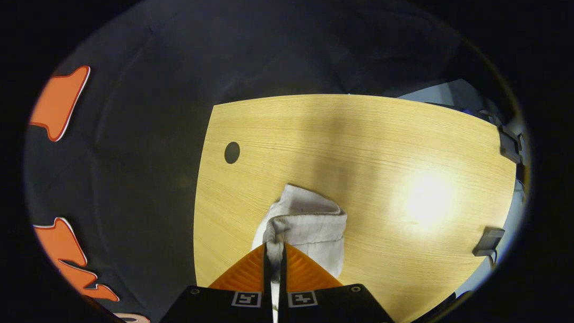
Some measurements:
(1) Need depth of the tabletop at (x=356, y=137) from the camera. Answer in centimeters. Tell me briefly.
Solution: The camera is separated from the tabletop at (x=356, y=137) by 24.5 cm.
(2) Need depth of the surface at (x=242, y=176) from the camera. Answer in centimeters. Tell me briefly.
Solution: The camera is separated from the surface at (x=242, y=176) by 34.5 cm.
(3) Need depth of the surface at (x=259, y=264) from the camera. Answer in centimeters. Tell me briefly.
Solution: The camera is separated from the surface at (x=259, y=264) by 9.6 cm.
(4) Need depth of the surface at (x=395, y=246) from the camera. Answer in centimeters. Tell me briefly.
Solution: The camera is separated from the surface at (x=395, y=246) by 17.9 cm.
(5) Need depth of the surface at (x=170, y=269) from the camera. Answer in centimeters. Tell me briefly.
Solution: The camera is separated from the surface at (x=170, y=269) by 32.2 cm.
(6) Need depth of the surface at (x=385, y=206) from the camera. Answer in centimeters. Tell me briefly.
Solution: The camera is separated from the surface at (x=385, y=206) by 20.5 cm.
